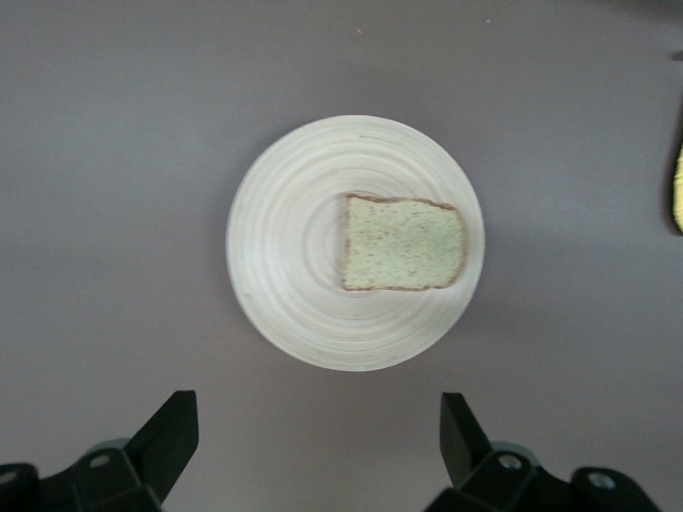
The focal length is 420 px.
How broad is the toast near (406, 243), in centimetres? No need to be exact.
about 14 cm

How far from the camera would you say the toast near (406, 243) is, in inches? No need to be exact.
about 19 in

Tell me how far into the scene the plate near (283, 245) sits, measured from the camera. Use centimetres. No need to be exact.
about 50 cm

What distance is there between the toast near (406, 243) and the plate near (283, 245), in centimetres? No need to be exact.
about 15 cm

